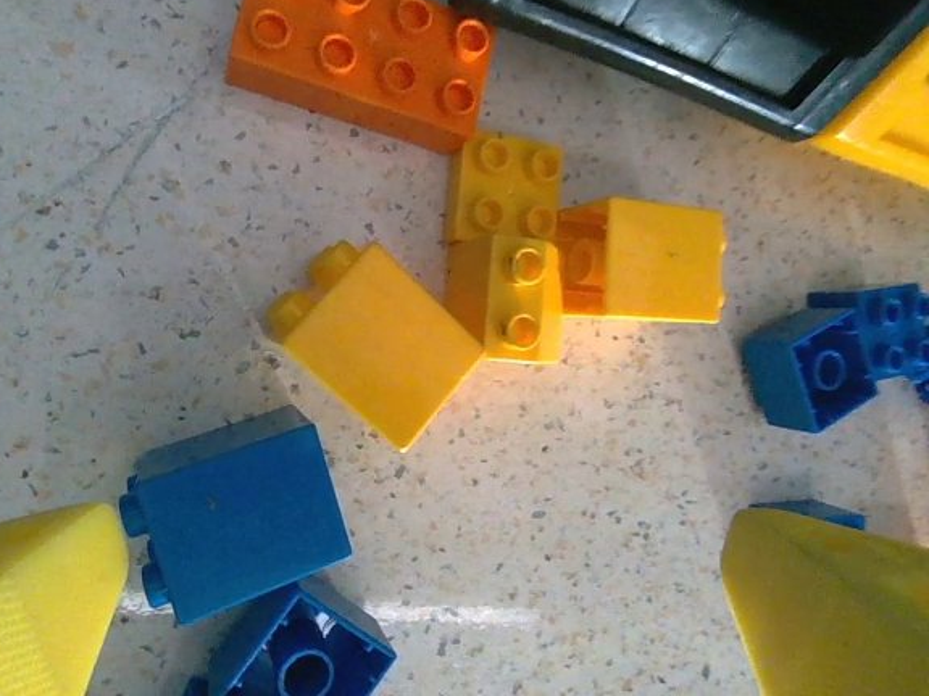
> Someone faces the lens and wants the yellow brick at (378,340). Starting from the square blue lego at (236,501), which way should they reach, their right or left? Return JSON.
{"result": "left"}
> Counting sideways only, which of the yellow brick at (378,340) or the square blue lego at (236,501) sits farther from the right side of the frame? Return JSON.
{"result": "the square blue lego"}
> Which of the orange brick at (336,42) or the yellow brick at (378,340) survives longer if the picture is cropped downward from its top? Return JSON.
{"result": "the yellow brick"}
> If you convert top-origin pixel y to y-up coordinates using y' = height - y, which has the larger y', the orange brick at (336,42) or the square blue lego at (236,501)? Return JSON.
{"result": "the orange brick"}
